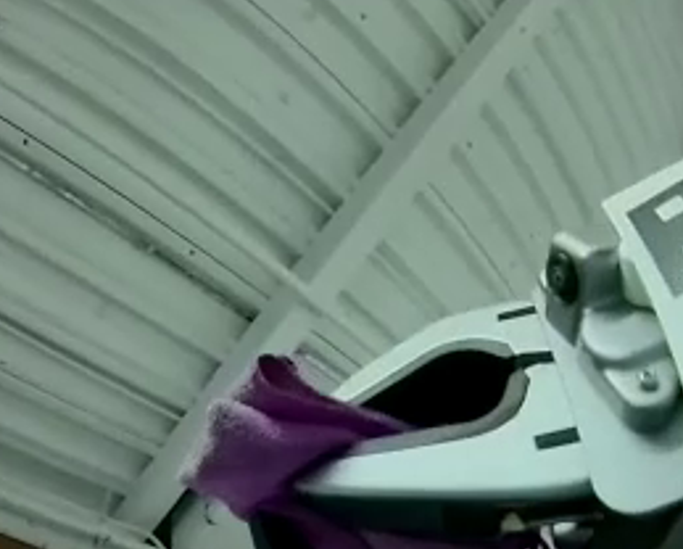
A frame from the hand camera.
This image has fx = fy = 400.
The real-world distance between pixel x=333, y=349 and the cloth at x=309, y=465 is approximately 1437 mm.
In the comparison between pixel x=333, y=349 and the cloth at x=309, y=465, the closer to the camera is the cloth at x=309, y=465.
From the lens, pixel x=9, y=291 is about 992 mm away.
